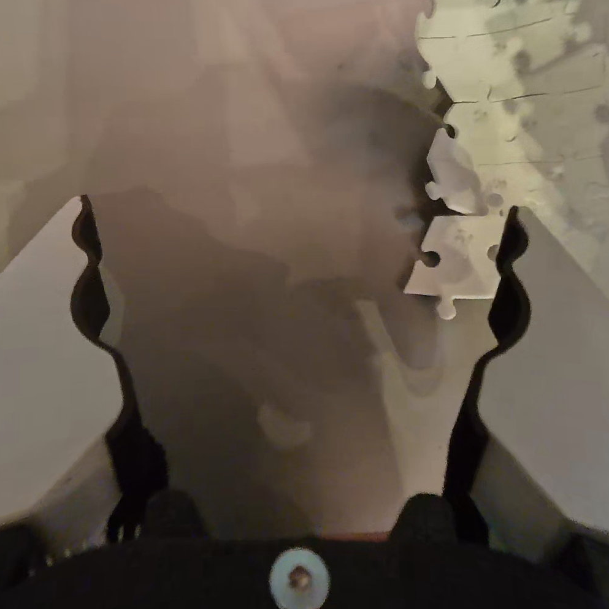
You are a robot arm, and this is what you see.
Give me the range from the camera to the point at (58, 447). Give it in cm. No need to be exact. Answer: 7 cm
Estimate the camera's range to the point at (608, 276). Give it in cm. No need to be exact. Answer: 15 cm
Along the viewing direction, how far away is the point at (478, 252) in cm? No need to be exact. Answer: 16 cm
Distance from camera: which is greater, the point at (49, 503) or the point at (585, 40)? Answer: the point at (585, 40)
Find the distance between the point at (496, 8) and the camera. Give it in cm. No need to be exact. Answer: 15 cm
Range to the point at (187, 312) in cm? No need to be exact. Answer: 15 cm
